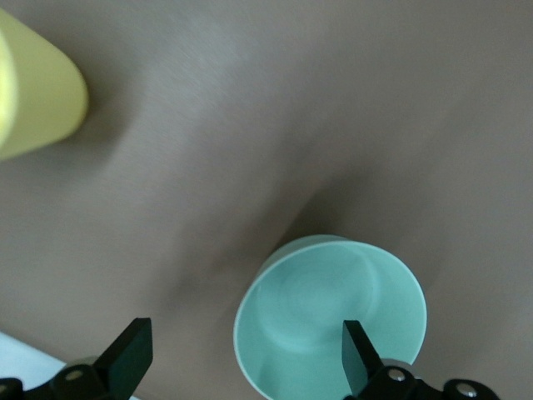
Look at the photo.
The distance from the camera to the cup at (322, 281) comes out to 9.3 inches.
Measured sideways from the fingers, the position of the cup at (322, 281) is 1.9 inches right.
